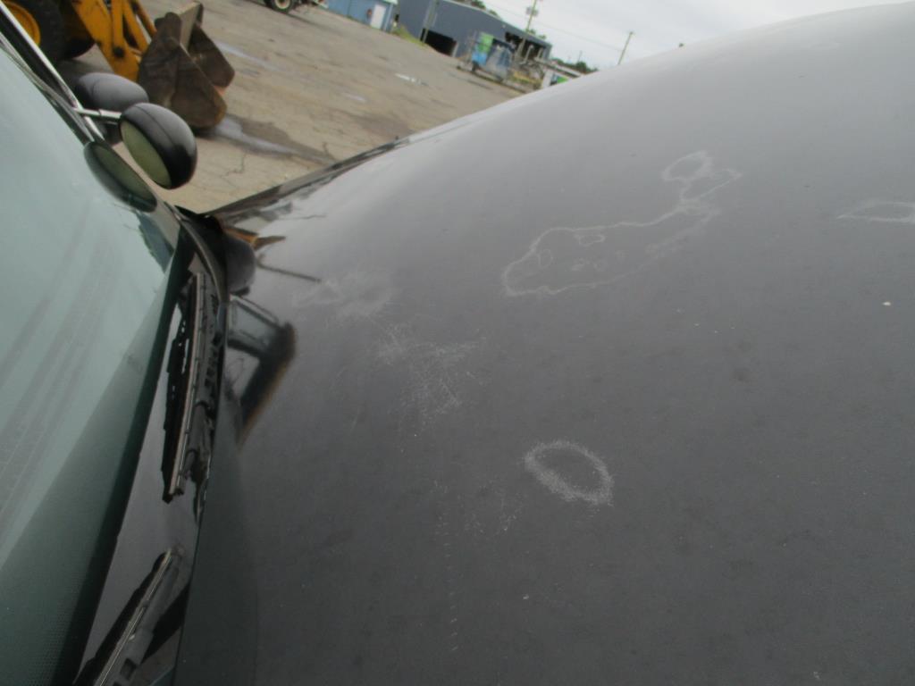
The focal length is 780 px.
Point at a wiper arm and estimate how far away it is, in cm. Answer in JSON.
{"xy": [191, 389], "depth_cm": 109.5}
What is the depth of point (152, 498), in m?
0.94
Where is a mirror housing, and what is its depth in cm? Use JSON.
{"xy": [159, 144], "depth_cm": 157.1}
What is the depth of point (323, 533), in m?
0.91
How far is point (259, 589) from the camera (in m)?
0.88
